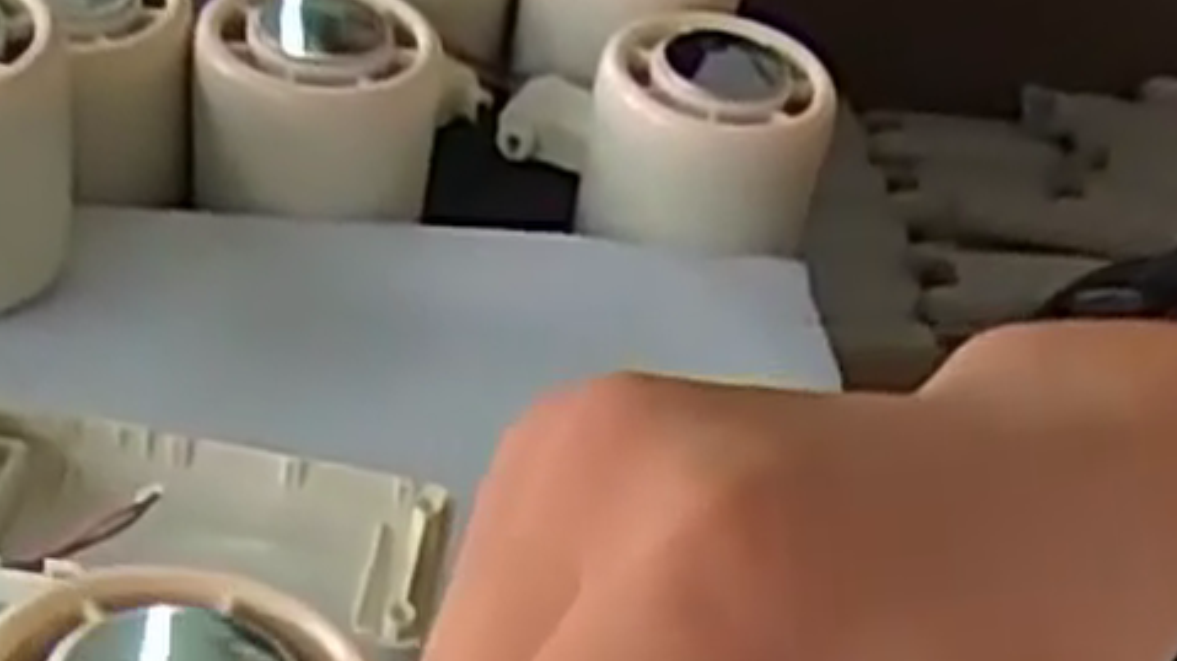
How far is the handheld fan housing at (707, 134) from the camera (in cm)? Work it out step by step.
Edges: (586, 132), (835, 132)
Physical span ~ 5.9 cm
Span in the image = 835 - 586 = 249 px
Focal length ~ 1880 px
Distance from the camera = focal length * physical span / span in the image = 1880 * 5.9 / 249 = 44.5 cm
